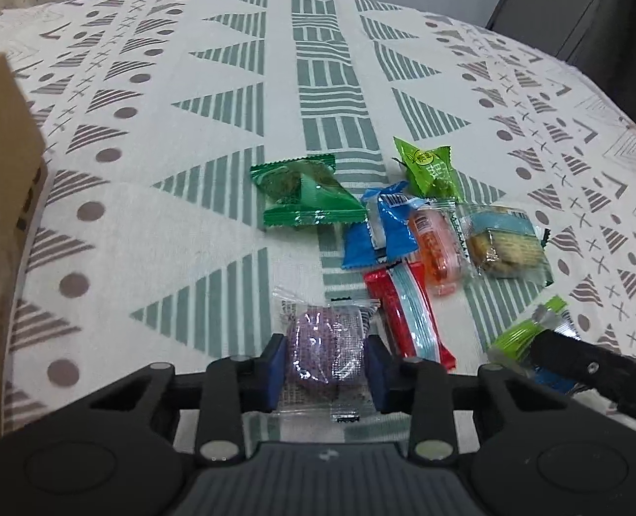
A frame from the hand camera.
The surface at [519, 279] has a depth from the camera of 8.8 inches.
The surface at [236, 131] has a depth from the camera of 9.6 inches.
The surface at [439, 120] has a depth from the camera of 11.6 inches.
The surface at [446, 352] has a depth from the camera of 6.6 inches.
The surface at [58, 220] has a depth from the camera of 7.0 inches.
The surface at [461, 80] has a depth from the camera of 13.4 inches.
The depth at the surface at [151, 222] is 7.5 inches.
The distance from the surface at [446, 352] to the surface at [439, 120] is 8.5 inches.
